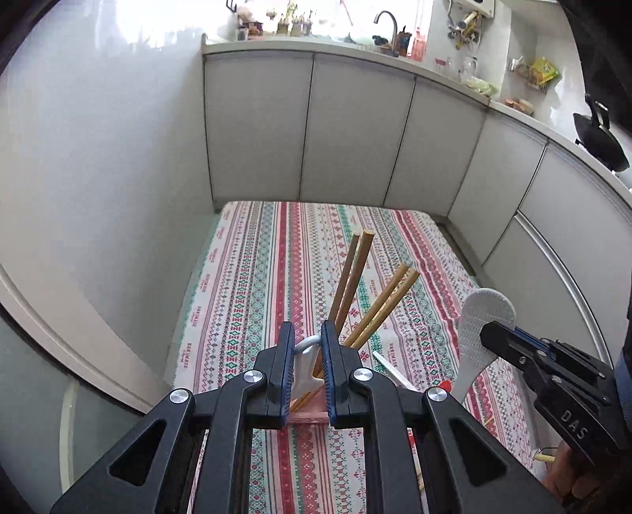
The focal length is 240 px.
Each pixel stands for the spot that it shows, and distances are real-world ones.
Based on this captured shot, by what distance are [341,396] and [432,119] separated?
1.111m

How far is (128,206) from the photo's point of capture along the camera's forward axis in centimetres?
40.4

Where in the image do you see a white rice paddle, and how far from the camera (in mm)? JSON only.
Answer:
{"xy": [471, 329], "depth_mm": 137}

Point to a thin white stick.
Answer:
(389, 370)

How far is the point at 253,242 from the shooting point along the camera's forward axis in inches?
19.78

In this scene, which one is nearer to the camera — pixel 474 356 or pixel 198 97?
pixel 474 356

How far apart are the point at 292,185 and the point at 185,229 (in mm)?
497

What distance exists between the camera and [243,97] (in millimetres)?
717

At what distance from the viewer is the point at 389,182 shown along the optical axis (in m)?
1.025

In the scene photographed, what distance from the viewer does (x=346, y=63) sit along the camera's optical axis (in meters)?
0.642

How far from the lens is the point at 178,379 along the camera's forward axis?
283 millimetres

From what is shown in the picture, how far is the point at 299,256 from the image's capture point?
19.25 inches

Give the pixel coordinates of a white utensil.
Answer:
[304,368]

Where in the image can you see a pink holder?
[308,415]

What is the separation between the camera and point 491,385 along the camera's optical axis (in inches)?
12.16

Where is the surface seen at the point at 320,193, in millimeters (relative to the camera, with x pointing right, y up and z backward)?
(51, 329, -1057)

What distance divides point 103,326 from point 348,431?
13.38 inches

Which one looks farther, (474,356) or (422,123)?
(422,123)

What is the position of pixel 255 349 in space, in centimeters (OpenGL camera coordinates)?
(-7.8, -12.0, -33.4)

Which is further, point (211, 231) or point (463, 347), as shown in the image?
point (211, 231)

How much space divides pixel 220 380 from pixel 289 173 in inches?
34.62
